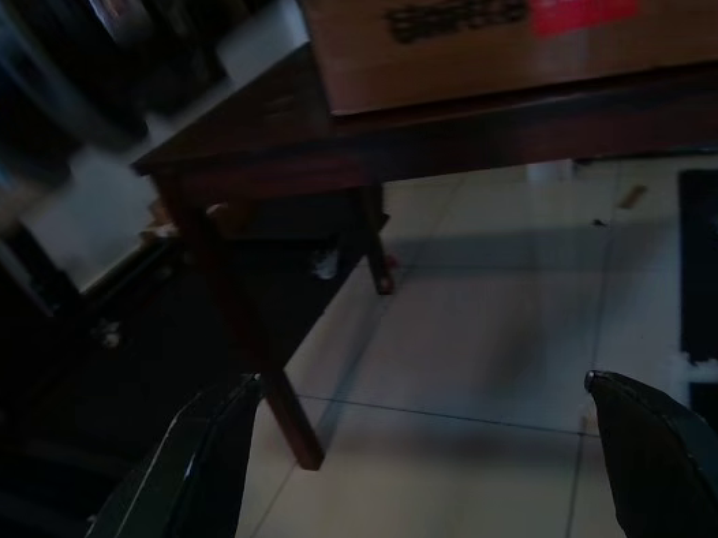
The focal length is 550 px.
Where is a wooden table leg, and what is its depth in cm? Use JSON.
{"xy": [199, 235], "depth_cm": 73.8}
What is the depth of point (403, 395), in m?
1.090
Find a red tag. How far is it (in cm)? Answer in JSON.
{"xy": [561, 10], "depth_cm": 49.6}
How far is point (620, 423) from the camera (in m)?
0.099
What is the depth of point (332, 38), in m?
0.554
